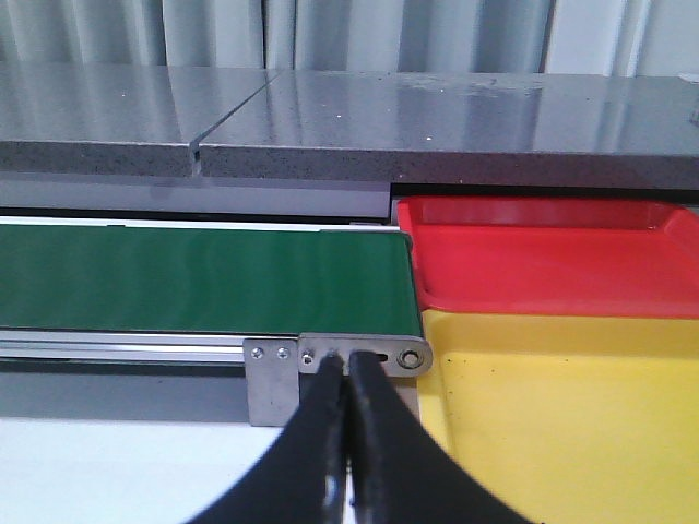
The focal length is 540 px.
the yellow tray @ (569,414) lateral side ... right
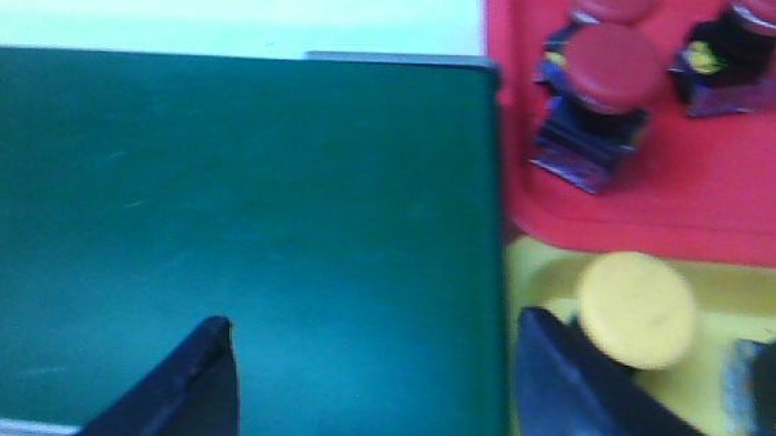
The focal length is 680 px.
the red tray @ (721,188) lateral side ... right
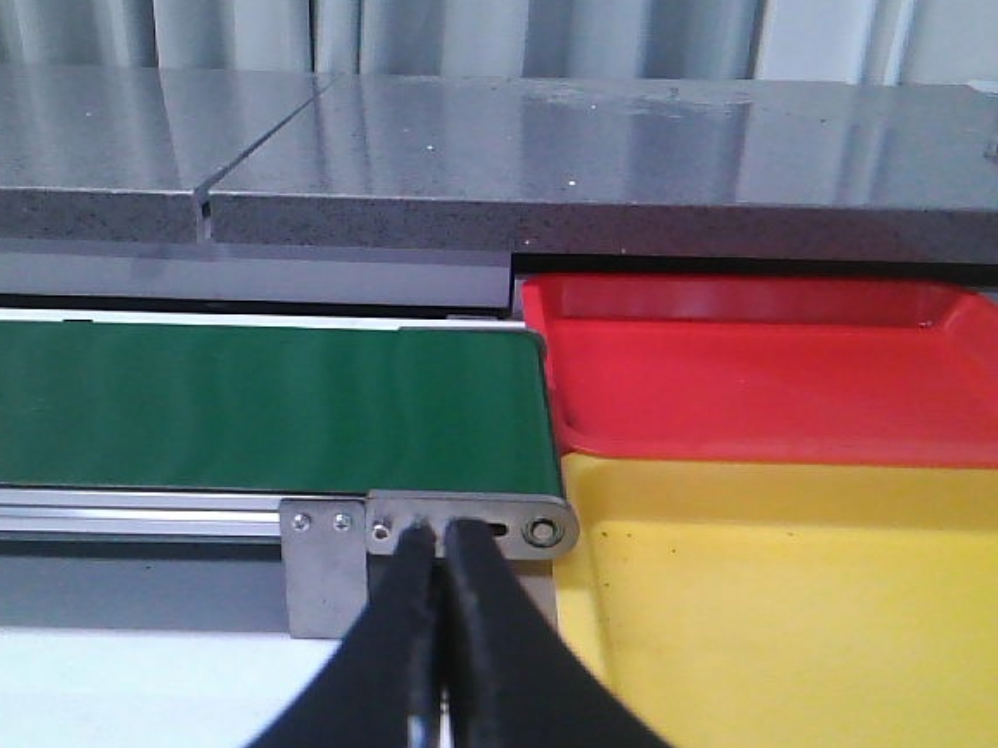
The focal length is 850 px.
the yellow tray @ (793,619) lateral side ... right
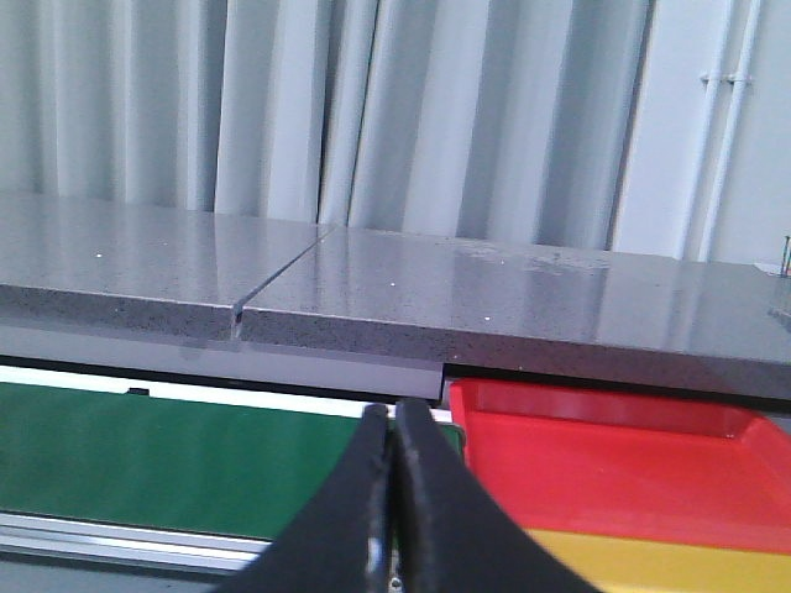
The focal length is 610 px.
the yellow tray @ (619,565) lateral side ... right
